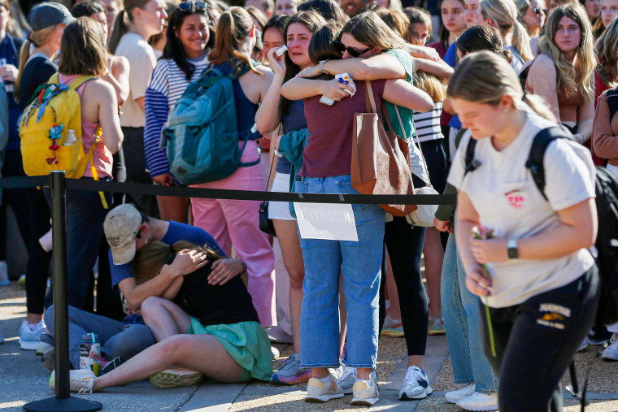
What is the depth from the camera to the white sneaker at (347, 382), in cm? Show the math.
Opposite edges: (352, 367), (344, 393)
True size across the view ≈ 14.6 cm
Size in pixels = √((352 - 344)² + (393 - 367)²) = 27 px
Focal length ≈ 1680 px
Distance from the camera = focal length · true size / size in pixels = 1680 · 14.6 / 27 = 908.4 cm
